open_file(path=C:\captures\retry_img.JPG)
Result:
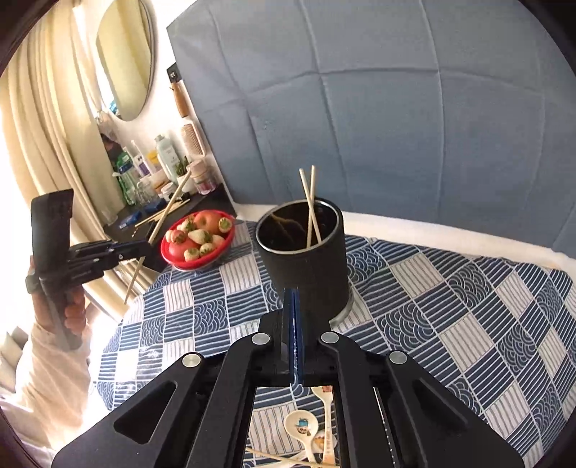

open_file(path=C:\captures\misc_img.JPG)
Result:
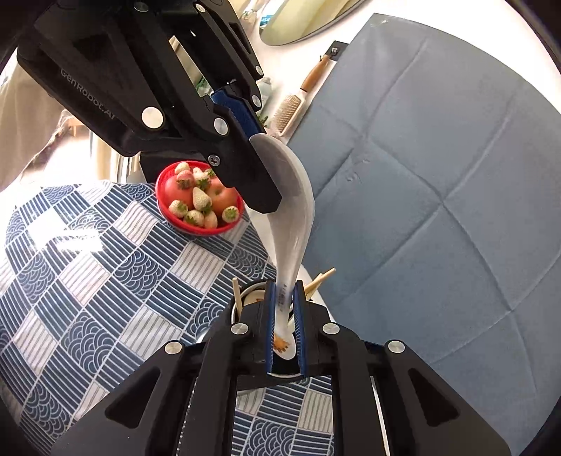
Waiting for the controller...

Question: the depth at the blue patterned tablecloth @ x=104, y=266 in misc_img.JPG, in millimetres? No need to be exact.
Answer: Its depth is about 262 millimeters.

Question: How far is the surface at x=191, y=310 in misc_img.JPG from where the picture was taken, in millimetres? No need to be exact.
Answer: 302 millimeters or so.

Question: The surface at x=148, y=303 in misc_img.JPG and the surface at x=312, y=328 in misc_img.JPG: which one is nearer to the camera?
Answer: Looks like the surface at x=312, y=328 in misc_img.JPG.

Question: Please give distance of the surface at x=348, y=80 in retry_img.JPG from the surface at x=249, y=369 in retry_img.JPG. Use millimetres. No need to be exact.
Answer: I'd say 406 millimeters.

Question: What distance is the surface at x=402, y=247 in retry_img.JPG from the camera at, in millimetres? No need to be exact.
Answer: Close to 380 millimeters.

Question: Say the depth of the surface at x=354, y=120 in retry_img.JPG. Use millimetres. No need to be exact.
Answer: The surface at x=354, y=120 in retry_img.JPG sits about 343 millimeters away.

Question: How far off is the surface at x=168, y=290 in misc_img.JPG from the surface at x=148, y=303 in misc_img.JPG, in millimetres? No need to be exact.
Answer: I'd say 42 millimeters.

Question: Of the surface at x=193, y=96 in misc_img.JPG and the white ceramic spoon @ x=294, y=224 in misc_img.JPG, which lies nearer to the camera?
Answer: Looks like the surface at x=193, y=96 in misc_img.JPG.

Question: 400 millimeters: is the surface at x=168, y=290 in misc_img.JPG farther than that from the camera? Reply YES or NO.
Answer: NO

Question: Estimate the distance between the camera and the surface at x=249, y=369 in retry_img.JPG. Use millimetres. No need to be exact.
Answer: I'd say 63 millimeters.

